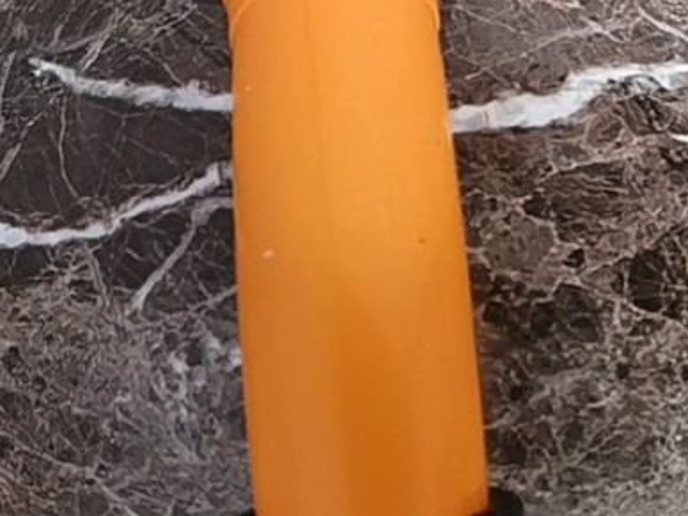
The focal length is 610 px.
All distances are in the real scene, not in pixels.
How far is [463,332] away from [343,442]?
22 mm

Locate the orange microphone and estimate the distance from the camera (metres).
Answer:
(344, 240), 0.077 metres

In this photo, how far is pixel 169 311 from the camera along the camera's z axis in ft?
0.452

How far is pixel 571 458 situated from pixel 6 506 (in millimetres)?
151

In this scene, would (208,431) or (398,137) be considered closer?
(398,137)

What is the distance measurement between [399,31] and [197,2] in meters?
0.075

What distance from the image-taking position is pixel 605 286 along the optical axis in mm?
122

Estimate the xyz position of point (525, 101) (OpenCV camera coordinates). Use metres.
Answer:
(0.039, -0.035, 0.127)

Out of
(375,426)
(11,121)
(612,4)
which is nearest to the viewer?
(375,426)

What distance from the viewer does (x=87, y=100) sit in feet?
0.472

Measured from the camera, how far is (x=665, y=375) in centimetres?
11.9

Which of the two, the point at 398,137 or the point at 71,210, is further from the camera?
the point at 71,210

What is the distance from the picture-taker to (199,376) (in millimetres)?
136

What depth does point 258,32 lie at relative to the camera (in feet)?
0.293

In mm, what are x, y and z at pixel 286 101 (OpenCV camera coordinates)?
(-8, -22, 84)

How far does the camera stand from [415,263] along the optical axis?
0.078 metres

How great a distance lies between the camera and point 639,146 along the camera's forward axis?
122mm

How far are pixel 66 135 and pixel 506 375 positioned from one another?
4.81 inches
